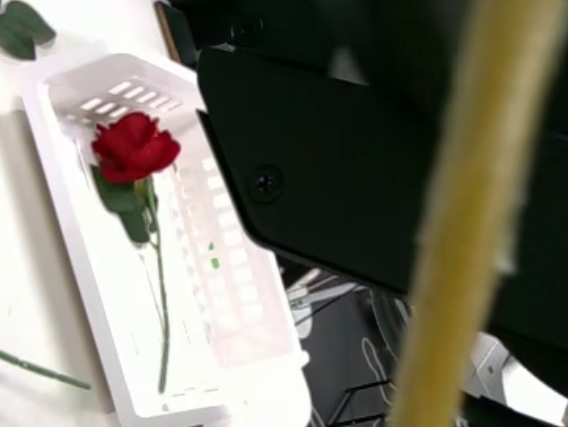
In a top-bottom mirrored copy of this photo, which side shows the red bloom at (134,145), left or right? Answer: Left.
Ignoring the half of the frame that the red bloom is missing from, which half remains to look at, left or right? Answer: Left.
